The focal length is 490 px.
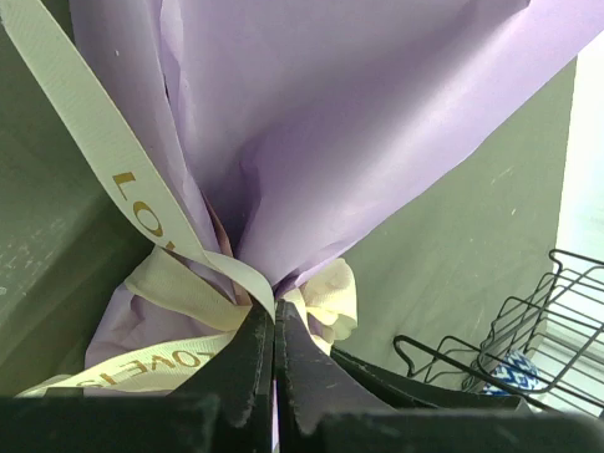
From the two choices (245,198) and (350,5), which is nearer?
(350,5)

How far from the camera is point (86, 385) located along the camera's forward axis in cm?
14.4

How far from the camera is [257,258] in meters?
0.136

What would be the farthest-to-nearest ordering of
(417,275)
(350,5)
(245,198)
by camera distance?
(417,275) → (245,198) → (350,5)

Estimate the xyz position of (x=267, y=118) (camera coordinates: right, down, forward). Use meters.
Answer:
(-0.009, -0.028, 0.126)

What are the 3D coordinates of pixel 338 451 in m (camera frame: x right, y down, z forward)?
(0.002, 0.015, 0.032)

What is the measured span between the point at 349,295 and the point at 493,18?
0.369 feet

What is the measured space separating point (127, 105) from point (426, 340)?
39.4 centimetres

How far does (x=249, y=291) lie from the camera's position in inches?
5.19

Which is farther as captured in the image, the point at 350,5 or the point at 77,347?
the point at 77,347

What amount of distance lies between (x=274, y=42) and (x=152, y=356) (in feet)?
0.314

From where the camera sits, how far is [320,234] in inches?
5.06

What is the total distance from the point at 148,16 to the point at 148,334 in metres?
0.105

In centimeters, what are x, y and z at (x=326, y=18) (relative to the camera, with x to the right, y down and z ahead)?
(0.5, -4.5, 10.7)

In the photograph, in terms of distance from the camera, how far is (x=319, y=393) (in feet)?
0.257

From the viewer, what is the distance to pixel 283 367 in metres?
0.092

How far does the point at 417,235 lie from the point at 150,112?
10.70 inches

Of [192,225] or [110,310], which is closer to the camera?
[192,225]

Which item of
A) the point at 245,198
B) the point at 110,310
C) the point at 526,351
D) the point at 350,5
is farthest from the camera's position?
the point at 526,351

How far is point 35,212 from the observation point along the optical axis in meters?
0.144

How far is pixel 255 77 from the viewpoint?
121 mm

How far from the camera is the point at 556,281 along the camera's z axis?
27.42 inches
